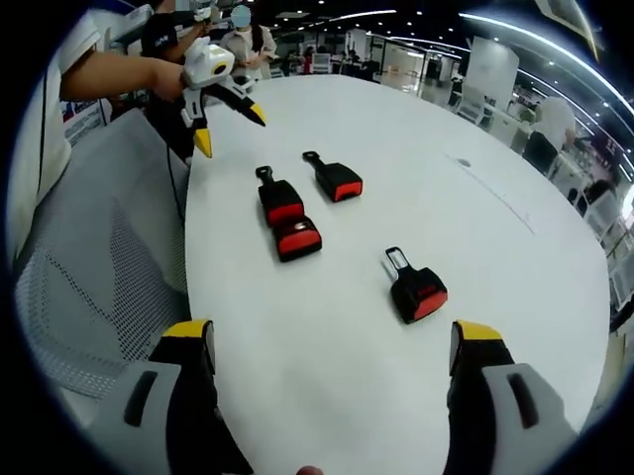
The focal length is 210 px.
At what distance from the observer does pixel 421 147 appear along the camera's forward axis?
1.635ft

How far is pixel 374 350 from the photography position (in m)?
0.179

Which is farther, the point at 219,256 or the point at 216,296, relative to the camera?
the point at 219,256

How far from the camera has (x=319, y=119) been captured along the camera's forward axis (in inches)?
22.54

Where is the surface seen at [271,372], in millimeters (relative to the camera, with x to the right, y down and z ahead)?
(-47, 122, 161)

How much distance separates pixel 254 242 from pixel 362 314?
6.19 inches

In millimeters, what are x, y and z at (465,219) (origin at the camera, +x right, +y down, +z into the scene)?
(252, -35, 313)

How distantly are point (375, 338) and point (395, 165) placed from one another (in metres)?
0.356

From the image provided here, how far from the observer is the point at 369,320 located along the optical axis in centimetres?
20.1

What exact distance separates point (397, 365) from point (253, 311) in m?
0.155

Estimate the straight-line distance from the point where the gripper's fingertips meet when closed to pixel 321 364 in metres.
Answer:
0.070

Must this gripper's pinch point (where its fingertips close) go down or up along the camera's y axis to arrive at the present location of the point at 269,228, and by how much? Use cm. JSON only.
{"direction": "up", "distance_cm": 7.6}

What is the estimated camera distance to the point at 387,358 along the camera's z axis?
173 mm

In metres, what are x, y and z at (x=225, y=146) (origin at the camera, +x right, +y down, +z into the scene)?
(-0.240, -0.227, 0.446)

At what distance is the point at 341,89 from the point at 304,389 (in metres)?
1.222

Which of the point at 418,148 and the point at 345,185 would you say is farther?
the point at 418,148

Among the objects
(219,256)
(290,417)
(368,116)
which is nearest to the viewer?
(290,417)

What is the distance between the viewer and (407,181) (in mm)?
373

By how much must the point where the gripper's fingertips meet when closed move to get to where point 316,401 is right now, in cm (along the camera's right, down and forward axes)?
(-1.0, 8.1, 2.0)

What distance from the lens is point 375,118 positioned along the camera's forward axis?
2.027 feet

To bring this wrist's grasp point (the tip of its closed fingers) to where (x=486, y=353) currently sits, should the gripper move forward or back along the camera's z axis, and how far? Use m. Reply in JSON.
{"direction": "back", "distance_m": 0.065}

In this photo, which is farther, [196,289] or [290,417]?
[196,289]

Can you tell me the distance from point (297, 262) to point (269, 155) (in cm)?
27.6

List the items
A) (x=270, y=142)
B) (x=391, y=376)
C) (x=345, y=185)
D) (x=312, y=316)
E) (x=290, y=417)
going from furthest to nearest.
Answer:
(x=270, y=142) > (x=345, y=185) > (x=312, y=316) > (x=391, y=376) > (x=290, y=417)

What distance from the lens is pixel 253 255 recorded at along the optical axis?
0.248 metres

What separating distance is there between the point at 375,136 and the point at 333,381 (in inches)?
21.89

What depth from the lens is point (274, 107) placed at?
2.228 ft
